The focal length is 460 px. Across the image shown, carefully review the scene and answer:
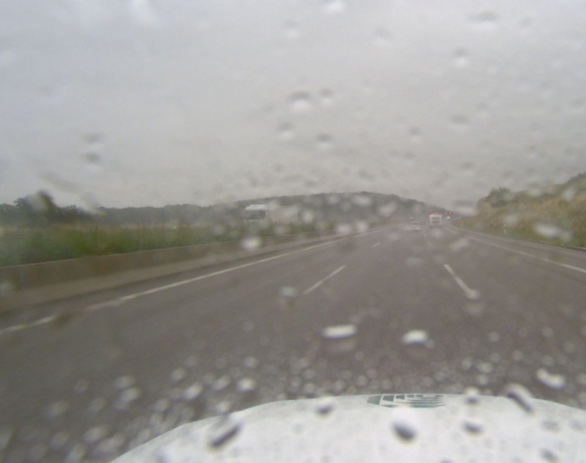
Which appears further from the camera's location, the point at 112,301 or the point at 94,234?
the point at 94,234

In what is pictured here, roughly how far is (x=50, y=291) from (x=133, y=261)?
2.94 m

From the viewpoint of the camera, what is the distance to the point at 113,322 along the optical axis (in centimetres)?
820

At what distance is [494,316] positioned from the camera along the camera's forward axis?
21.9 feet

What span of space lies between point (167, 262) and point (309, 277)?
443cm

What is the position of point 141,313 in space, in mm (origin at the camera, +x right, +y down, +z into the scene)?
(-2494, 1390, 8974)

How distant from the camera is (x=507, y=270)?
12.8 metres

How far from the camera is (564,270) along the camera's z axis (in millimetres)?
12243

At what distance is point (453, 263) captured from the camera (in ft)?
50.7

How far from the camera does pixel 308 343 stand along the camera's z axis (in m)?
5.83

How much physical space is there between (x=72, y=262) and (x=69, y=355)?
5657mm

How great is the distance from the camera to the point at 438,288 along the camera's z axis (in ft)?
32.1

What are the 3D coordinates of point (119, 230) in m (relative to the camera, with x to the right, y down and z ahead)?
(-4.73, -0.05, 14.85)

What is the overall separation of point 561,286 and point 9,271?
35.7ft

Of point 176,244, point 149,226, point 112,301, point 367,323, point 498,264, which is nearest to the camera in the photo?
point 367,323

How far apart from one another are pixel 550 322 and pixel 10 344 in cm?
724

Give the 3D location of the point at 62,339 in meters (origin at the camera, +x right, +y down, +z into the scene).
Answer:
(-2.94, 1.41, 7.14)

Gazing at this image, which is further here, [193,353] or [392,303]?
[392,303]

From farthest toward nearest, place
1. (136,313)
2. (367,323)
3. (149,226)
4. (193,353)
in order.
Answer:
(149,226), (136,313), (367,323), (193,353)

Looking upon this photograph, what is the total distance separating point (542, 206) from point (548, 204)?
259 cm

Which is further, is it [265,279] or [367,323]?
[265,279]

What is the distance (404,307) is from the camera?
781cm

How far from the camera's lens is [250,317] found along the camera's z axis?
313 inches
